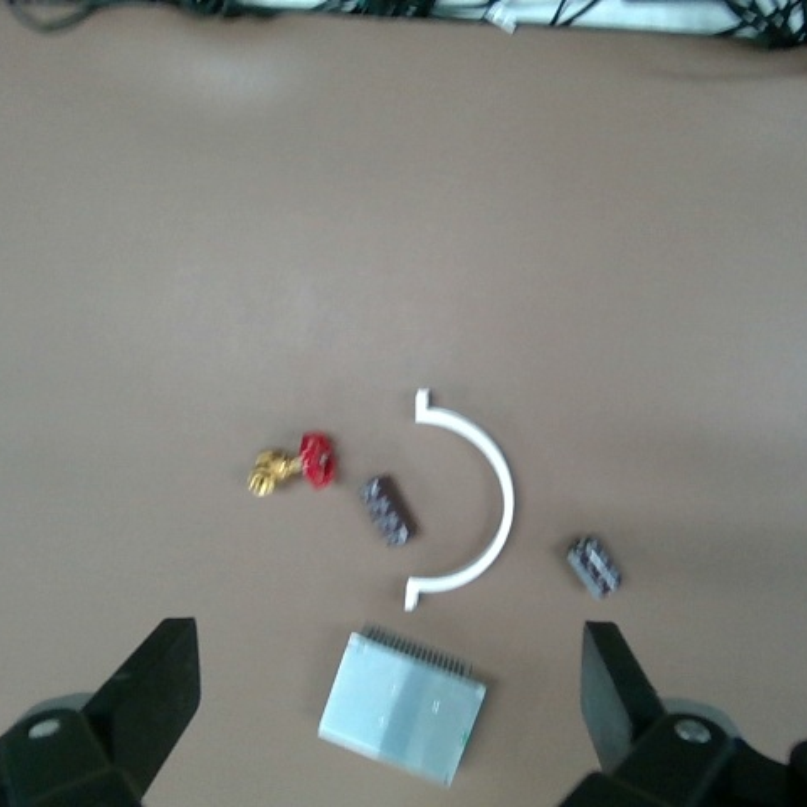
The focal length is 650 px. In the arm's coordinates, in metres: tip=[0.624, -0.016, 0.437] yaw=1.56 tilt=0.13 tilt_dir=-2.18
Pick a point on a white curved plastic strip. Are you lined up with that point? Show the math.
White curved plastic strip: at (427, 416)
Spot straight below the gripper: (473, 470)
Gap right in the image ≈ -0.039 m
Gap up in the image ≈ 0.052 m
Image right, in the arm's axes = (cos(yaw), sin(yaw)) = (cos(1.56), sin(1.56)) = (0.011, 1.000)
Image up, in the arm's axes = (-sin(yaw), cos(yaw)) = (-1.000, 0.011)
Move = gap right × image right + gap up × image up = -0.039 × (0.011, 1.000) + 0.052 × (-1.000, 0.011) = (-0.052, -0.038) m
New position = tip + move = (0.624, -0.016) + (-0.052, -0.038) = (0.572, -0.054) m
Length of the move = √((-0.052)² + (-0.038)²) = 0.064 m
Lined up (within 0.02 m)? 0.064 ≥ 0.02, so no
